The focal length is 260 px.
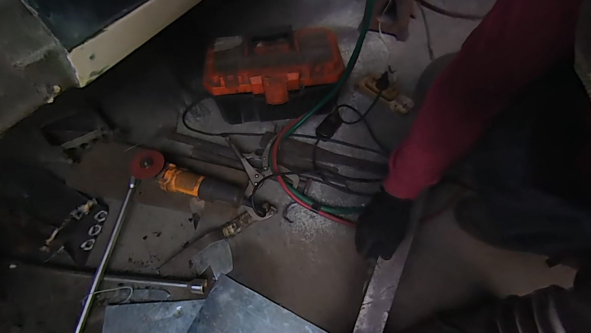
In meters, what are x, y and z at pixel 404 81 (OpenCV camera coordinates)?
(0.404, -0.313, 0.972)

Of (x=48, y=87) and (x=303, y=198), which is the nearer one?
(x=48, y=87)

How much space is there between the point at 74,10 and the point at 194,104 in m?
0.626

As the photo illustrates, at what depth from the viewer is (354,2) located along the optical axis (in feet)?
4.132

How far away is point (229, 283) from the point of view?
0.620 meters

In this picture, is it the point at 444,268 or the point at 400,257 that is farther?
the point at 444,268

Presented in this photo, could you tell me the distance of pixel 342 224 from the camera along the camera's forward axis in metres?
0.675

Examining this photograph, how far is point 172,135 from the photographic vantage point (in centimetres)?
83.5

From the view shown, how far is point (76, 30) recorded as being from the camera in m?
0.297

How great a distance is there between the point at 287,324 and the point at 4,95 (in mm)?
598

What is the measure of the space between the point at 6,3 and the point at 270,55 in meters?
0.554

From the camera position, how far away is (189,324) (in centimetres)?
58.2

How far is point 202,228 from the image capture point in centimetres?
68.2

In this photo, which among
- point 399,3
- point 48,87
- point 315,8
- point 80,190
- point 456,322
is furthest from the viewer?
point 315,8

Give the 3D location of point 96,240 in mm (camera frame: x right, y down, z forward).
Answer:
(-515, 193, 681)

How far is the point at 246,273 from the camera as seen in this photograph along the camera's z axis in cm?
63.2

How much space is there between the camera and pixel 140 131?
2.770 ft

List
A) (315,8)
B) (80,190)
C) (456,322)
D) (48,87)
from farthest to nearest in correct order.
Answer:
1. (315,8)
2. (80,190)
3. (456,322)
4. (48,87)

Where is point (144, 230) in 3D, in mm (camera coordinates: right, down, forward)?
(-400, 169, 696)

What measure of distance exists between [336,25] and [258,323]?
1190mm

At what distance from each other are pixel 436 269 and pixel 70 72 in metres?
0.784

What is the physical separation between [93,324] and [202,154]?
476 millimetres

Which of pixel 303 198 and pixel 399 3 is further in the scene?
pixel 399 3
